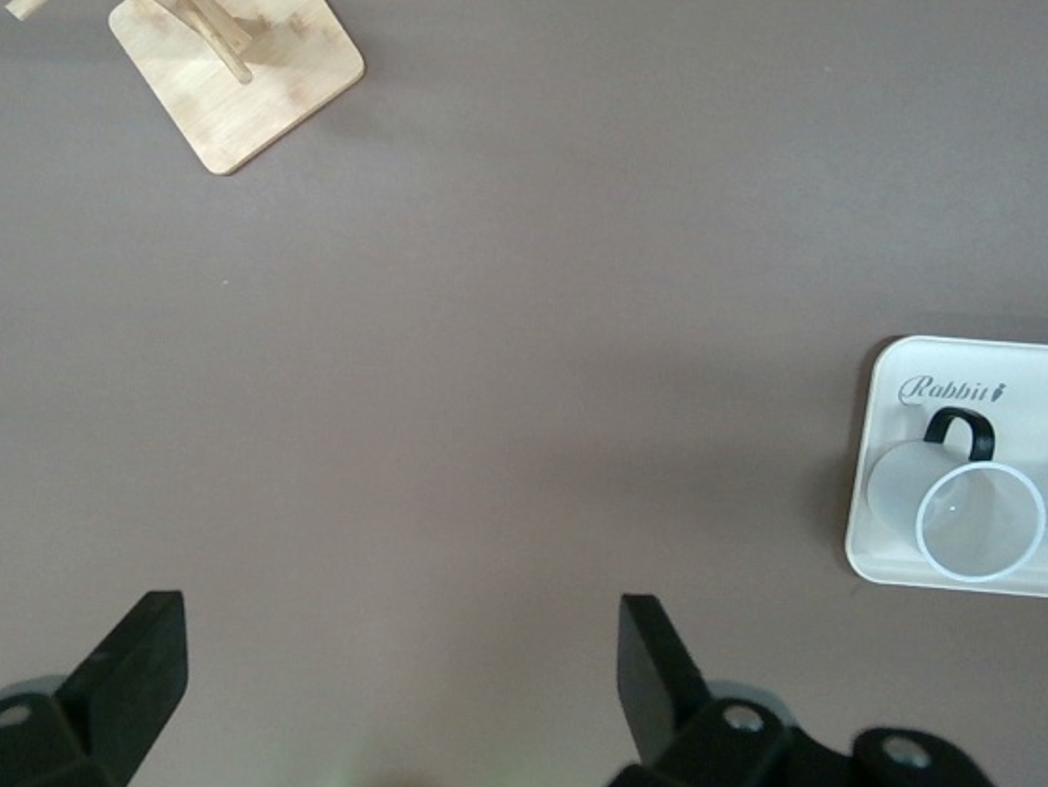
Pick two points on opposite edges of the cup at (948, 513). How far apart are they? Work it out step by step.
Physical span ≈ 9.2 cm
Endpoints: (911, 544), (1007, 466)
Span in pixels = √((1007 - 911)² + (544 - 466)²) = 124 px
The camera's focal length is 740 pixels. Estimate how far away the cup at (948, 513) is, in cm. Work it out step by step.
Depth = focal length × physical span / span in pixels = 740 × 9.2 / 124 = 54.9 cm
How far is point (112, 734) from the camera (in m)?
0.12
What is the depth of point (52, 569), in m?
0.69
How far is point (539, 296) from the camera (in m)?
0.63
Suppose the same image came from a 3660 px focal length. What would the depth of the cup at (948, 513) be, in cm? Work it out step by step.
Depth = focal length × physical span / span in pixels = 3660 × 9.2 / 124 = 271.5 cm
